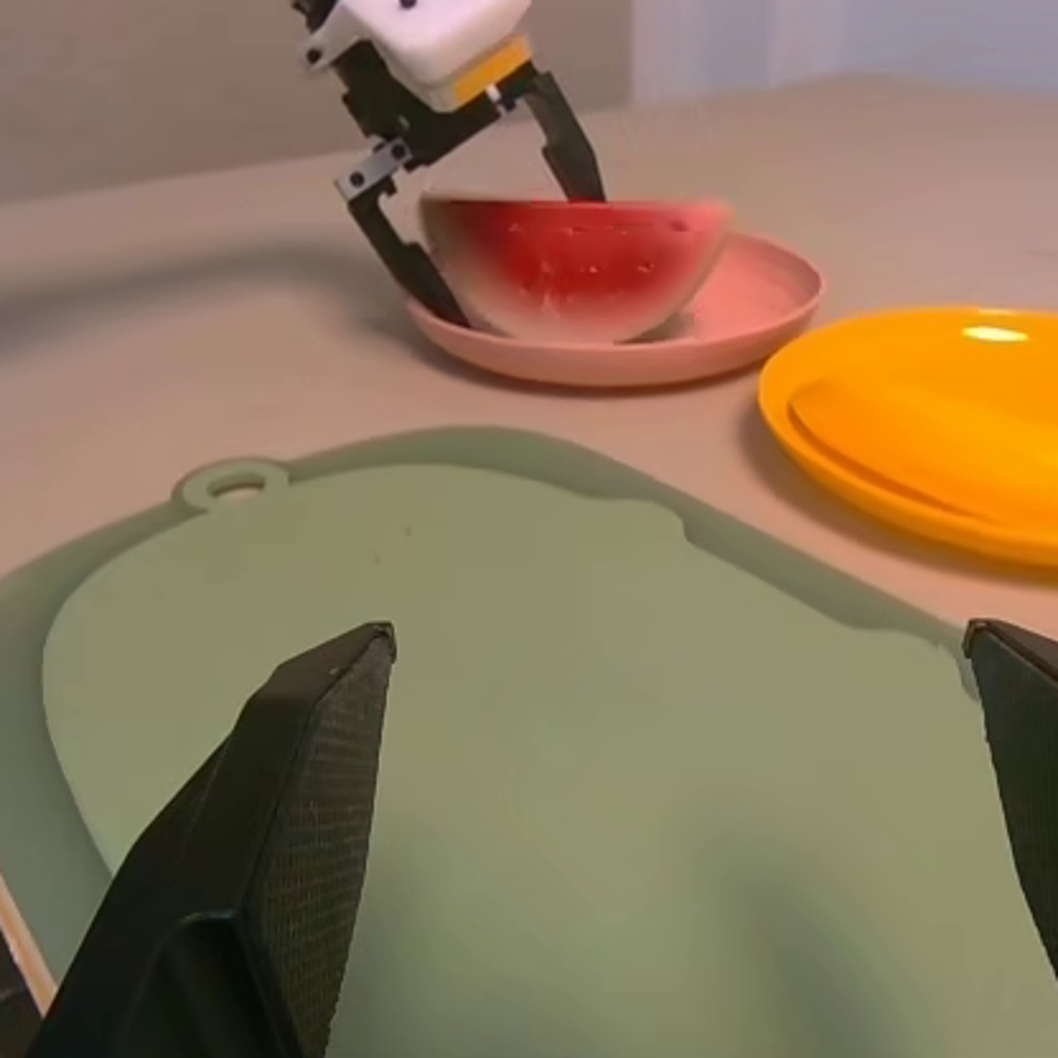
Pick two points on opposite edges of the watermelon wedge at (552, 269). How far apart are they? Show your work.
Physical size ≈ 11.2 cm
Opposite edges: (440, 268), (712, 271)
Size in the image = √((712 - 440)² + (271 - 268)²) = 272 px
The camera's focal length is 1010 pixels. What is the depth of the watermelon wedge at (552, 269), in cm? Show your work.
Depth = focal length × physical size / size in the image = 1010 × 11.2 / 272 = 41.6 cm
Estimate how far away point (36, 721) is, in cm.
23.4
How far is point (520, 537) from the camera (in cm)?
30.4
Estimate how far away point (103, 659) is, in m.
0.254
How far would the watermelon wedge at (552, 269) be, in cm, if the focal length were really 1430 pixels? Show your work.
Depth = focal length × physical size / size in the image = 1430 × 11.2 / 272 = 58.9 cm
